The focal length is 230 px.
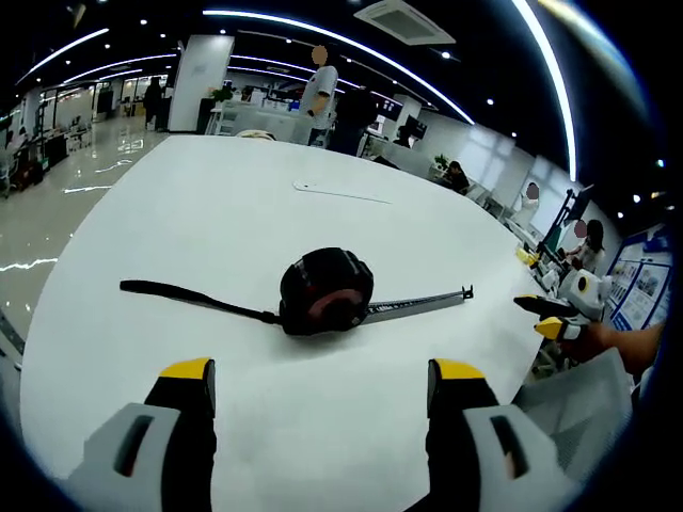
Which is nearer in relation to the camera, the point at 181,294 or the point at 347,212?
the point at 181,294

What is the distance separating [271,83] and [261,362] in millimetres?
7074

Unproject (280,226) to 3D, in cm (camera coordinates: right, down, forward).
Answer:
(-8.5, -5.6, 35.7)

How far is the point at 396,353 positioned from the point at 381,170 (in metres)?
1.03

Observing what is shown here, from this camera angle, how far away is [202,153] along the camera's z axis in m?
0.56

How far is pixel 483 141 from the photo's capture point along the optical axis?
457.1 centimetres

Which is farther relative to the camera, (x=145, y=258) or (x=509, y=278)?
(x=509, y=278)

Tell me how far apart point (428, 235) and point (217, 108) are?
3.25 meters

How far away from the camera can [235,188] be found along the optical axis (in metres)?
0.42

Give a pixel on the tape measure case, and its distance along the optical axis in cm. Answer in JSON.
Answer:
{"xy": [326, 291], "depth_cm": 17.8}

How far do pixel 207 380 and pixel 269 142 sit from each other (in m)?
1.01

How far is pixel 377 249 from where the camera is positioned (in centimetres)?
39.8

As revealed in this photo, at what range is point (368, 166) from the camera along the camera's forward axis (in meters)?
1.02

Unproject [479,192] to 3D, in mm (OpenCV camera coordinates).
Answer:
(3386, -1583, 4213)

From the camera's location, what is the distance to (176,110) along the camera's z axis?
293.9 centimetres

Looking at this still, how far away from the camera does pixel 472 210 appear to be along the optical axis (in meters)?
1.23

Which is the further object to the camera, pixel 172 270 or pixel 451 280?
pixel 451 280

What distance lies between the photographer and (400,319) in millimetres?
275
